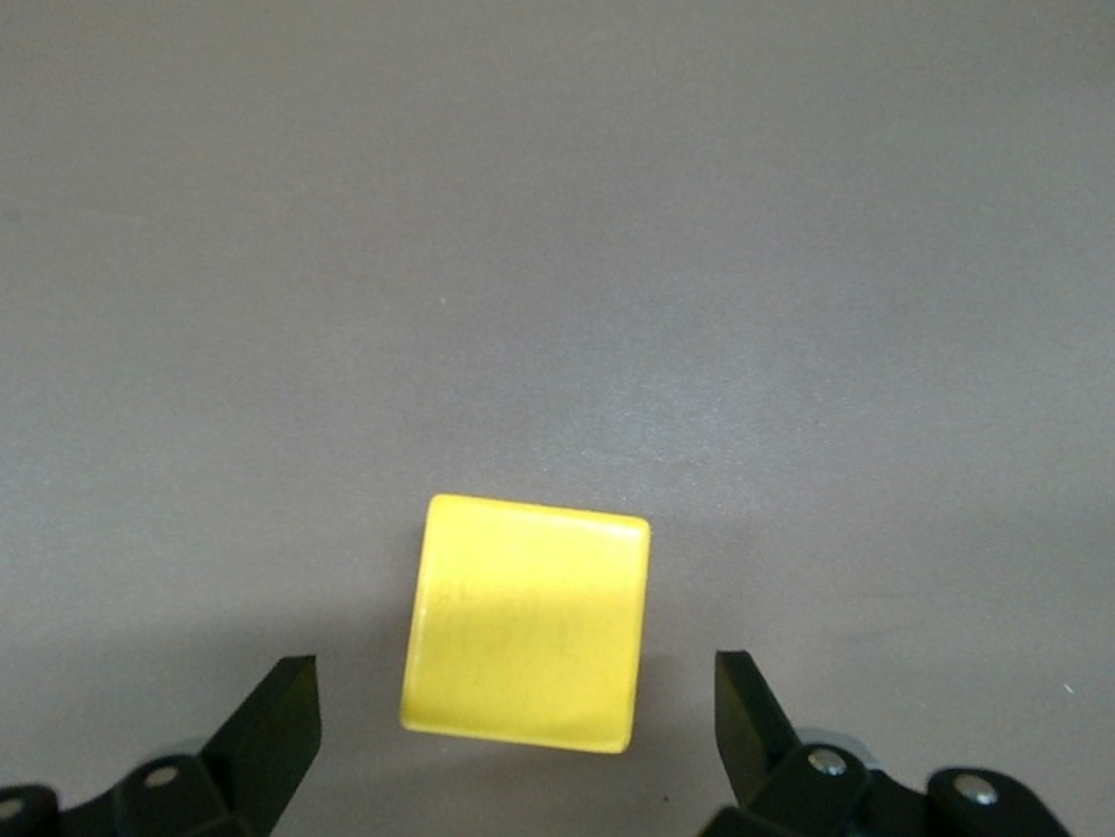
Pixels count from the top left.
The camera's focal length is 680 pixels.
Measured side to side, is the yellow block larger than 3.1 centimetres? -> Yes.
what depth is the yellow block at -> 14.1 centimetres.
